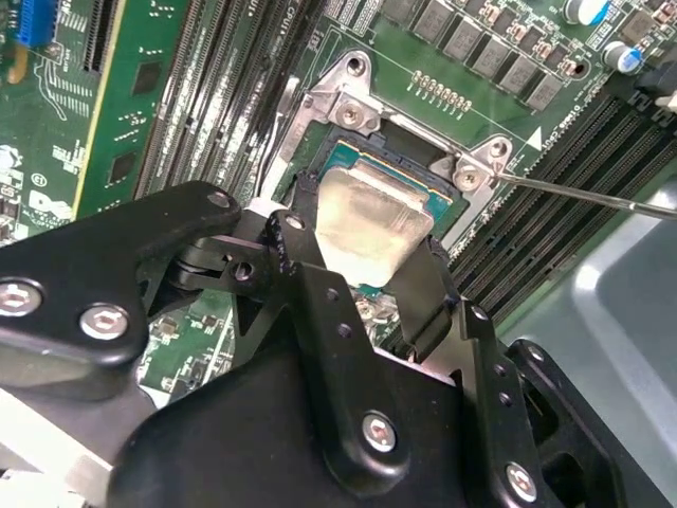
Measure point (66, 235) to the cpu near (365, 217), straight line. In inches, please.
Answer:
3.7in
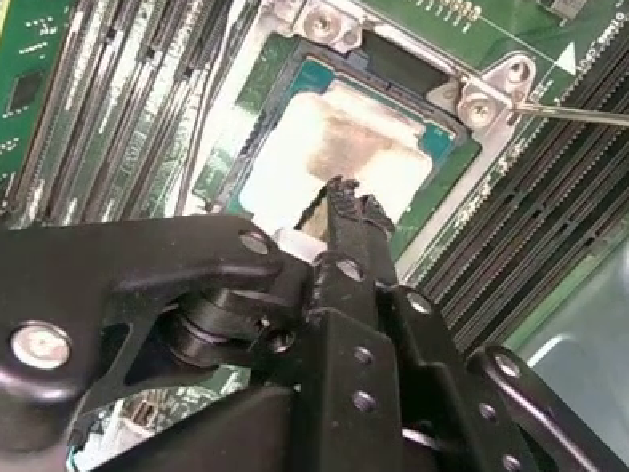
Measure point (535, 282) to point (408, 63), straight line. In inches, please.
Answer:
3.3in
